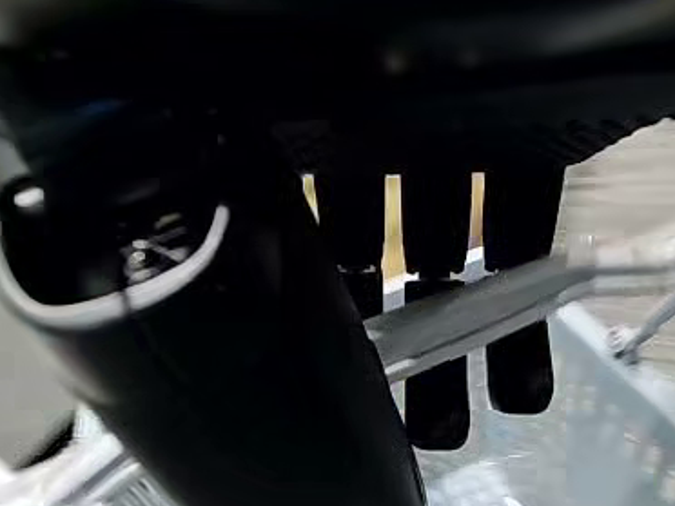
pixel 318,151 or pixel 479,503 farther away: pixel 479,503
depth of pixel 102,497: 139 millimeters
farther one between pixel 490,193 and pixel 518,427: pixel 518,427
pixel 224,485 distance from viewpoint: 65 millimeters
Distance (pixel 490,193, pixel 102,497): 121 millimeters
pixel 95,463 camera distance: 130 millimeters
